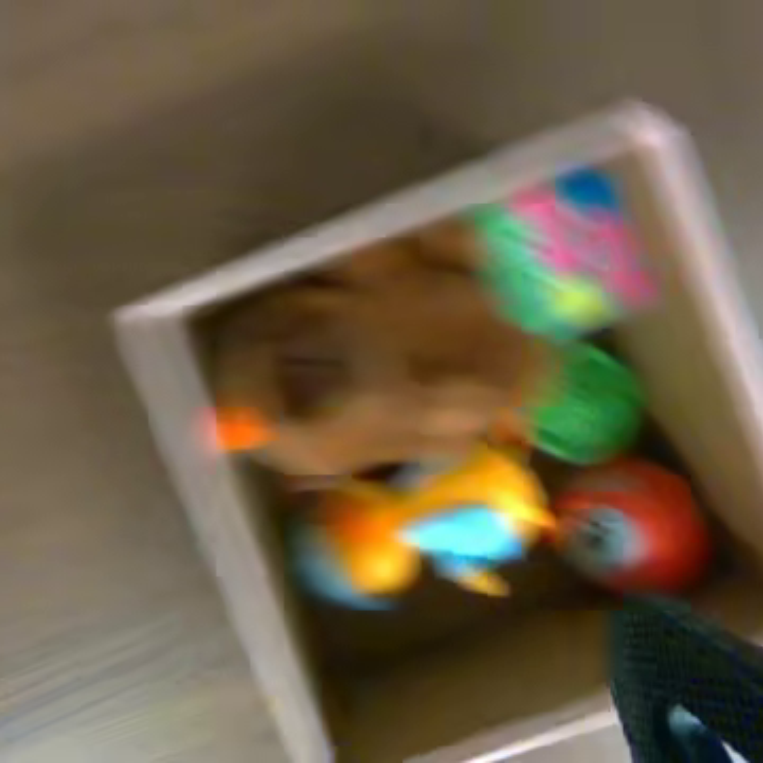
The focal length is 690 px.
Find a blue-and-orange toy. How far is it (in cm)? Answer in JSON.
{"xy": [460, 518], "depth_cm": 29.0}
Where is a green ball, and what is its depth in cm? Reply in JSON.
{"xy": [588, 416], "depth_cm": 30.7}
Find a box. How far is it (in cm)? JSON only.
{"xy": [484, 689], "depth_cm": 28.4}
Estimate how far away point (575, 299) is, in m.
0.275
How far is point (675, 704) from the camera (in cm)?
8.1
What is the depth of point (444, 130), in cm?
33.4
